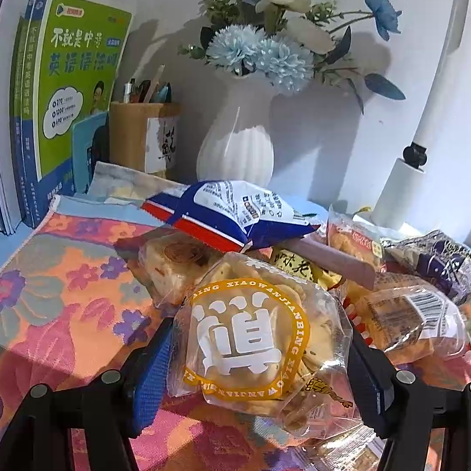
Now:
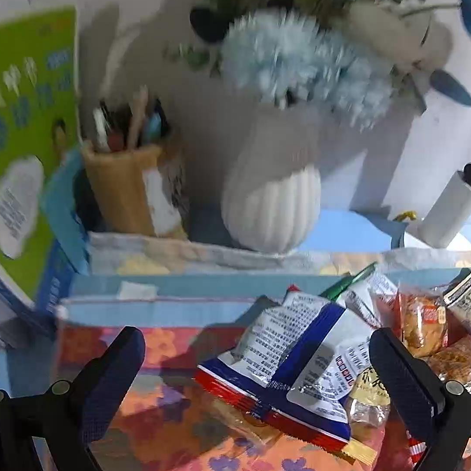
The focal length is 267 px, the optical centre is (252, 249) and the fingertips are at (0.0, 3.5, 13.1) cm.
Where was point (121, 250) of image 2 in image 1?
[116, 179]
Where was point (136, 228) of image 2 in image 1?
[131, 163]
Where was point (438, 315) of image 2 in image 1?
[371, 247]
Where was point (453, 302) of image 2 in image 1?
[392, 246]
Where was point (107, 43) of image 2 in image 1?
[145, 45]
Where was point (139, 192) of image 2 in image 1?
[141, 132]
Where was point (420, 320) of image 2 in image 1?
[350, 239]
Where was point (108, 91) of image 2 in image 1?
[137, 76]
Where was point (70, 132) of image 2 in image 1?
[104, 97]
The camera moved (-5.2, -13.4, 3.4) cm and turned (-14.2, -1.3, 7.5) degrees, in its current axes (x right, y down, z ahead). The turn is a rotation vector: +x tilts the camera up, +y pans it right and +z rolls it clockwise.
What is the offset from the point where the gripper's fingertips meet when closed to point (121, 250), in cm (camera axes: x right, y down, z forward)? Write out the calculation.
Same point in image 1: (116, 179)
Lens distortion: too large to triangulate
Estimated depth ≈ 23.1 cm
Right of the camera ≈ -12.4 cm
Down from the camera ≈ 0.1 cm
Offset = (right, down, depth) - fingertips = (-12.4, 0.1, 23.1) - (0.0, 3.5, 13.1) = (-12.4, -3.4, 10.0) cm
Between the fingers? no
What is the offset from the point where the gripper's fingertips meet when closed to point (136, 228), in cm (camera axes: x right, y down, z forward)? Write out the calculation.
Same point in image 1: (131, 163)
Lens distortion: too large to triangulate
Estimated depth ≈ 22.4 cm
Right of the camera ≈ -10.5 cm
Down from the camera ≈ -2.0 cm
Offset = (right, down, depth) - fingertips = (-10.5, -2.0, 22.4) - (0.0, 3.5, 13.1) = (-10.5, -5.5, 9.3) cm
Between the fingers? no
